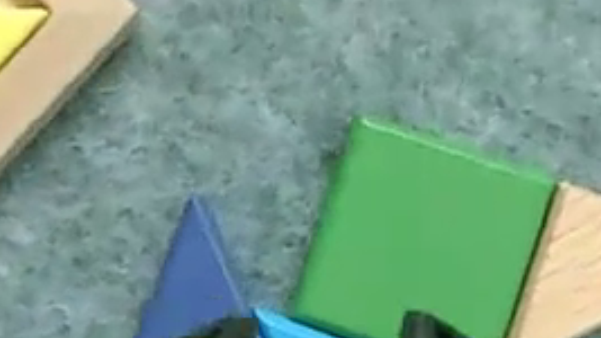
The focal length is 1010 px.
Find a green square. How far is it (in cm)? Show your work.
Pixel: (433, 224)
Edge pixels: (322, 214), (523, 281)
Apparent size = √((523 - 322)² + (281 - 214)²) = 212 px
Real size ≈ 3.5 cm
Depth = focal length × real size / apparent size = 1010 × 3.5 / 212 = 16.7 cm
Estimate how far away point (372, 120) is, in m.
0.167
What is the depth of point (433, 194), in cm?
16.6
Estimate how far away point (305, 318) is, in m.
0.167
